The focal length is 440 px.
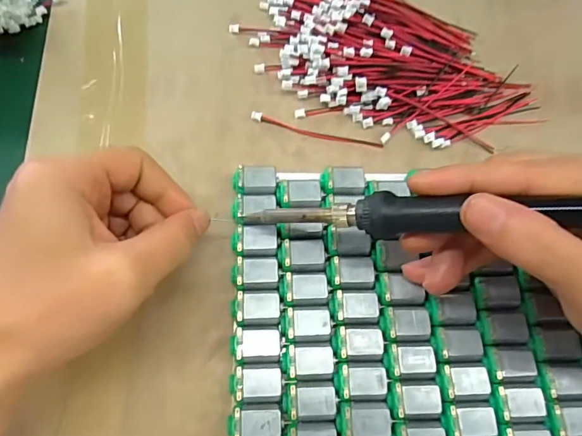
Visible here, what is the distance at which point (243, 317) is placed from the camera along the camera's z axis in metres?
0.24

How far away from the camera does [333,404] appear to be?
223 millimetres

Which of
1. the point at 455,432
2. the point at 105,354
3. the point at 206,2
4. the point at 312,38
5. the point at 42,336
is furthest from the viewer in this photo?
the point at 206,2

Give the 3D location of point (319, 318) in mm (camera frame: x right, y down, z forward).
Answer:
(15, 55, 239)

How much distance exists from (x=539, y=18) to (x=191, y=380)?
0.36 meters

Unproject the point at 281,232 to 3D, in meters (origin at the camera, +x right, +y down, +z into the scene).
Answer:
(-0.005, 0.009, 0.257)

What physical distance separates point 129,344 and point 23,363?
0.245 feet

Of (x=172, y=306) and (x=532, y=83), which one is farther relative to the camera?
(x=532, y=83)

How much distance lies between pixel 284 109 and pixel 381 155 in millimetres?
74

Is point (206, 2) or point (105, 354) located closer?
point (105, 354)

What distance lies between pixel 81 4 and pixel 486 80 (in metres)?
0.30

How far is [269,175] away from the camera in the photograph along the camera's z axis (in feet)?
0.89

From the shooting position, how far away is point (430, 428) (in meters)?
0.22

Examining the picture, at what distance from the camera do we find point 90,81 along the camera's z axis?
311 mm

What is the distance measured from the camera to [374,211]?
0.20m

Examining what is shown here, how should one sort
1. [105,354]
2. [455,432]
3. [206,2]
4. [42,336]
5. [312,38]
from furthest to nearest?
[206,2]
[312,38]
[105,354]
[455,432]
[42,336]

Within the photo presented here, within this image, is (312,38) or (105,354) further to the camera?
(312,38)

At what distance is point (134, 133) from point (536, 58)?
295mm

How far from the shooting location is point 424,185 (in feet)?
0.65

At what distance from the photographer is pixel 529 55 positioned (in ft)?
1.08

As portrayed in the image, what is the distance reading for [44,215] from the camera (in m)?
0.18

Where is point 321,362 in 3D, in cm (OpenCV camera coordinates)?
(1.6, 7.6, 23.0)

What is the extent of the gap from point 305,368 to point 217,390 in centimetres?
5.1
